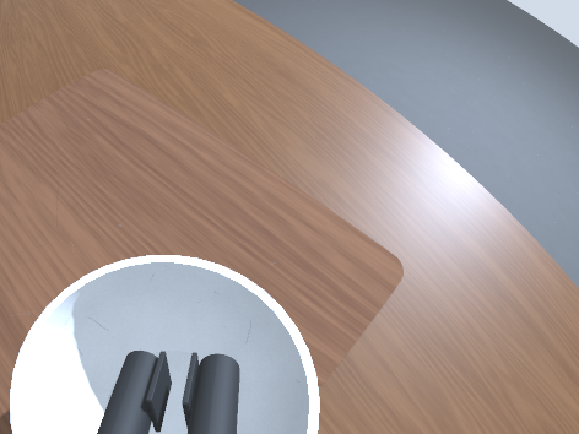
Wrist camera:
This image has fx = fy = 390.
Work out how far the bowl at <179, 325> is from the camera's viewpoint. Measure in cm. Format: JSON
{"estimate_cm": 13.8}

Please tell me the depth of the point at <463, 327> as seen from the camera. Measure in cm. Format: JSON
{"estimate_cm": 16.8}

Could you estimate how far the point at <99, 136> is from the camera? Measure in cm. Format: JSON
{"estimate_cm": 21.3}

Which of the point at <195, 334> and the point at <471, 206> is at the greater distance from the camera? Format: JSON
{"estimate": "point at <471, 206>"}

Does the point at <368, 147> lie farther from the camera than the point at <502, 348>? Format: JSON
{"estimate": true}

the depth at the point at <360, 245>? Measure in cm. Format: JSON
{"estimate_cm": 18.7}

